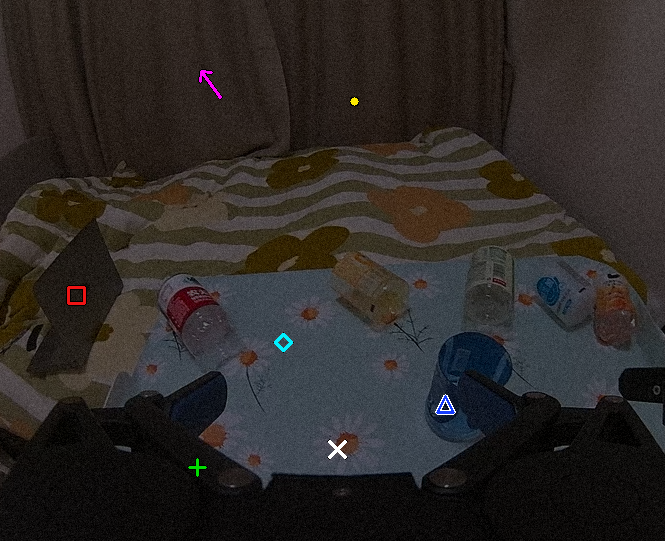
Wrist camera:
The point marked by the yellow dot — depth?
Depth: 141.8 centimeters.

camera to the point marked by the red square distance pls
62.9 centimeters, roughly.

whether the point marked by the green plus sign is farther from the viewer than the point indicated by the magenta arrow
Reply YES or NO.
NO.

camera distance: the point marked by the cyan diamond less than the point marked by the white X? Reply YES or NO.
NO.

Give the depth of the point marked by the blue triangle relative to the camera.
It's 27.1 centimeters away.

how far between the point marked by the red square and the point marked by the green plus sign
About 77.2 centimeters apart.

